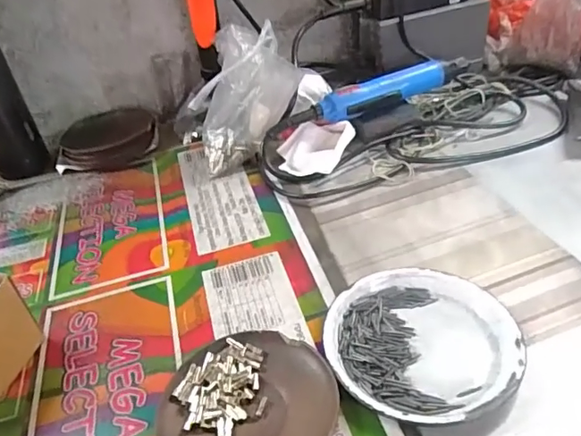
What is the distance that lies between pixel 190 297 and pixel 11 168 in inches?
13.76

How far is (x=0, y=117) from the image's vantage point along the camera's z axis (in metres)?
0.593

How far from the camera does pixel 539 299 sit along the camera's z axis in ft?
1.289

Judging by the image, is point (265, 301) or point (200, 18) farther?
point (200, 18)

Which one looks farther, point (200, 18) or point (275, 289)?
point (200, 18)

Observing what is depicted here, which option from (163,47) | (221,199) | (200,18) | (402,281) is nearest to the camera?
(402,281)

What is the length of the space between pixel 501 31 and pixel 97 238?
1.999 feet

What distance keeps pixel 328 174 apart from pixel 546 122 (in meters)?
0.270

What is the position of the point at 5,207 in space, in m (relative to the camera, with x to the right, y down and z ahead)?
(-0.317, -0.011, 0.567)

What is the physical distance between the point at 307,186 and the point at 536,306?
256mm

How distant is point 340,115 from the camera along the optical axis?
1.889ft

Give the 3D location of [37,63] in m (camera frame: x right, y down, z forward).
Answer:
(-0.313, -0.191, 0.632)

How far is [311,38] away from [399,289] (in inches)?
17.53

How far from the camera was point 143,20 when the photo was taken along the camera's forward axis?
648 millimetres

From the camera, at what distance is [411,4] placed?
0.627 m

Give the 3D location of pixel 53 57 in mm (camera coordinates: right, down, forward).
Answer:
(-297, -201, 638)

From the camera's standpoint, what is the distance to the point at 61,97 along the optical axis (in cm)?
66.3

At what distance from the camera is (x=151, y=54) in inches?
26.32

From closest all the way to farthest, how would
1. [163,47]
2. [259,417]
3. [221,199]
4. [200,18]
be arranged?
[259,417] < [221,199] < [200,18] < [163,47]

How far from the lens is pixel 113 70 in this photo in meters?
0.668

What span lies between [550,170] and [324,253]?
0.263 metres

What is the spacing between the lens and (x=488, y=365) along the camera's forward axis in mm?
348

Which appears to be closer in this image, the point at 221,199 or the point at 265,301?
the point at 265,301
